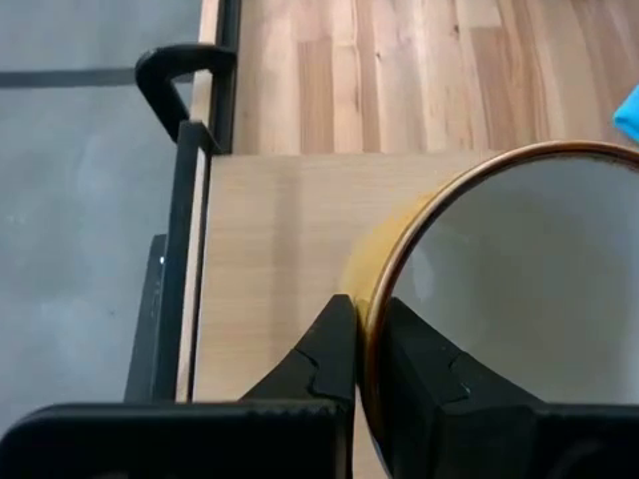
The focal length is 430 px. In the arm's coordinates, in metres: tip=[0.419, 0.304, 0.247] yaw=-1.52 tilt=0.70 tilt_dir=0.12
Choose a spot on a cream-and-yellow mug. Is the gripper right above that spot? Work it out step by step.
Cream-and-yellow mug: at (570, 293)
Going straight down, the gripper lands at: (373, 318)
Offset right in the picture ≈ 0.062 m
Offset up in the picture ≈ 0.011 m
Picture right, in the arm's axes = (cos(yaw), sin(yaw)) = (cos(-1.52), sin(-1.52)) = (0.051, -0.999)
Picture up, in the arm's axes = (-sin(yaw), cos(yaw)) = (0.999, 0.051)
Move = offset right × picture right + offset up × picture up = 0.062 × (0.051, -0.999) + 0.011 × (0.999, 0.051) = (0.014, -0.061) m
Target = tip + move = (0.419, 0.304) + (0.014, -0.061) = (0.433, 0.243) m
Length of the move = √(0.014² + (-0.061)²) = 0.063 m
Lined up (within 0.02 m)? 0.063 ≥ 0.02, so no
